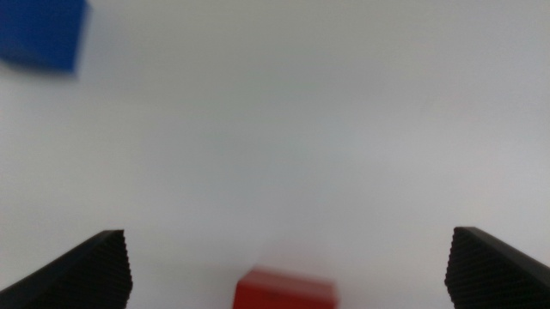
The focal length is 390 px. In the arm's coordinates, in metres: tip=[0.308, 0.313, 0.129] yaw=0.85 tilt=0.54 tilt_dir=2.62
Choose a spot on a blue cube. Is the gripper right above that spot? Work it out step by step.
Blue cube: at (40, 22)
Where the gripper would land: (309, 240)
Offset right in the picture ~ -0.156 m
Offset up in the picture ~ 0.125 m
Picture right, in the arm's axes = (cos(yaw), sin(yaw)) = (cos(0.85), sin(0.85)) = (0.660, 0.751)
Picture up, in the arm's axes = (-sin(yaw), cos(yaw)) = (-0.751, 0.660)
Move = offset right * picture right + offset up * picture up = -0.156 * (0.660, 0.751) + 0.125 * (-0.751, 0.660) = (-0.197, -0.035) m
Goal = tip + move = (0.308, 0.313) + (-0.197, -0.035) = (0.111, 0.278) m
Distance to move = sqrt((-0.197)**2 + (-0.035)**2) = 0.200 m
Lined up (within 0.02 m)? 0.200 >= 0.02, so no
